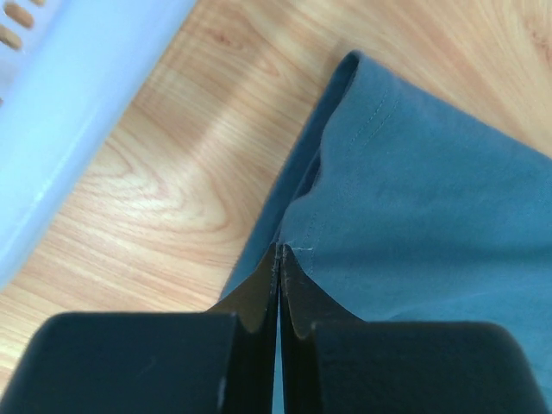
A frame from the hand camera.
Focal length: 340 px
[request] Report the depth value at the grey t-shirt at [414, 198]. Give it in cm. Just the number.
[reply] 16.7
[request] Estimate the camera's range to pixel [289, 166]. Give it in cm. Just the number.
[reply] 15.9
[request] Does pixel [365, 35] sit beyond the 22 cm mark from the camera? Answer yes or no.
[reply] No.
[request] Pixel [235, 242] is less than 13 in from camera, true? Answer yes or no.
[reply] Yes.
